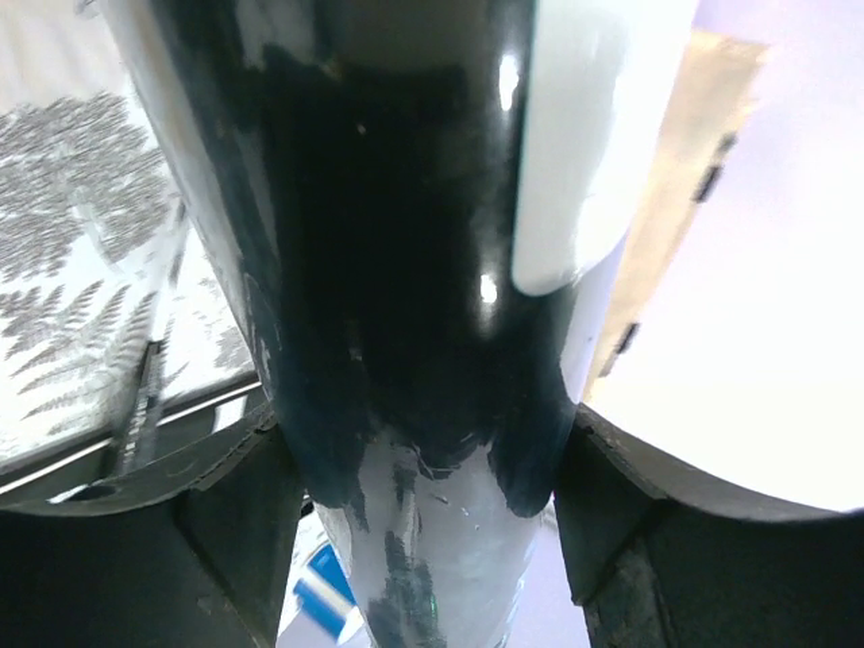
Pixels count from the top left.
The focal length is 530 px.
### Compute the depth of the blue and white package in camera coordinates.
75.8 centimetres

